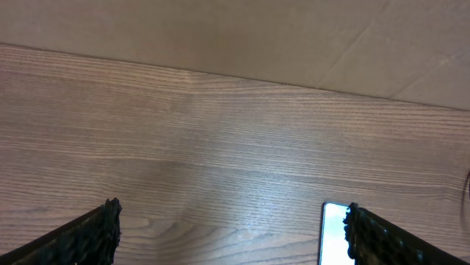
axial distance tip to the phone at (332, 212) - 21 centimeters
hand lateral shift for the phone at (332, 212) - right: 15 centimeters
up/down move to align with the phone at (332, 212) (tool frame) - down: 21 centimeters
